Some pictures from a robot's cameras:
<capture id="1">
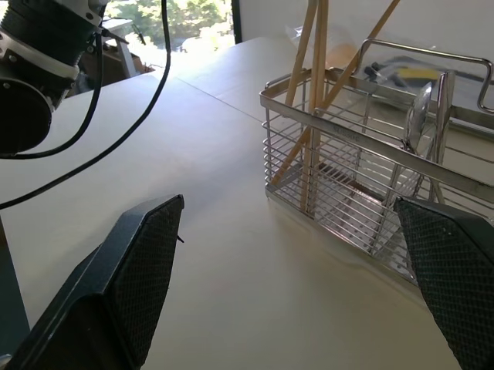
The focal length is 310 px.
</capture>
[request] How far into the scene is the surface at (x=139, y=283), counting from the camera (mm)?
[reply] It's 67 mm away.
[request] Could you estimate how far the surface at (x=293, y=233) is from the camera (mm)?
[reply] Maybe 335 mm.
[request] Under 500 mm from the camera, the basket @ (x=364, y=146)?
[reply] yes
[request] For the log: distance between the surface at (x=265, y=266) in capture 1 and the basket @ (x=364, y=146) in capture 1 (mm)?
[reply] approx 157 mm
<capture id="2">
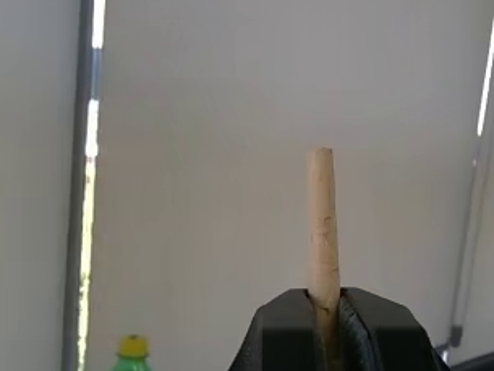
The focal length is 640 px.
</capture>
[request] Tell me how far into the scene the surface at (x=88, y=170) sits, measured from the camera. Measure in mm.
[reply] About 889 mm.
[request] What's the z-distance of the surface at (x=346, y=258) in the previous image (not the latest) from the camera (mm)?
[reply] 305 mm.
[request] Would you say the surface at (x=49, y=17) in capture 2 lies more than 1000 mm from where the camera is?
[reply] no
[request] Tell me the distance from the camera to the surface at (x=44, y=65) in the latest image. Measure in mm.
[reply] It's roughly 820 mm from the lens.
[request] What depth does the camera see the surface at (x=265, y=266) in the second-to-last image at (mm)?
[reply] It's about 307 mm away.
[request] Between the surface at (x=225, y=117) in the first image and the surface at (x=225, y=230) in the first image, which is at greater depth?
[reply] The surface at (x=225, y=117) in the first image.
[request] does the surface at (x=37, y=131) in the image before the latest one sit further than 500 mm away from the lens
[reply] no
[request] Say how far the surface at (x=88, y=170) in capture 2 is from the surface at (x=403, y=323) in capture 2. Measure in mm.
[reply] They're about 845 mm apart.
